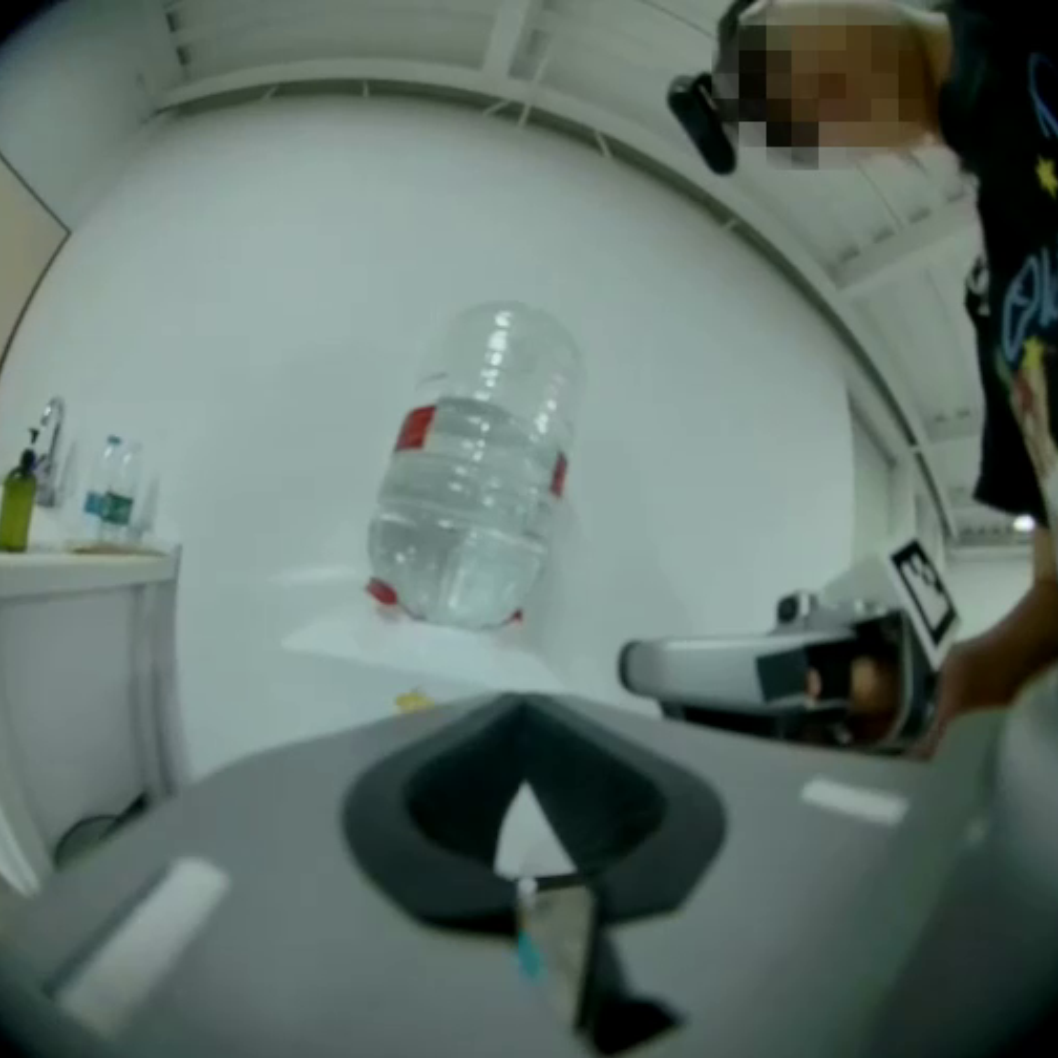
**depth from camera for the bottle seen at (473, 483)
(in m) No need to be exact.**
Close to 0.34 meters.

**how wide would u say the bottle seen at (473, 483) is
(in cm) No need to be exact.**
I'd put it at 21 centimeters.

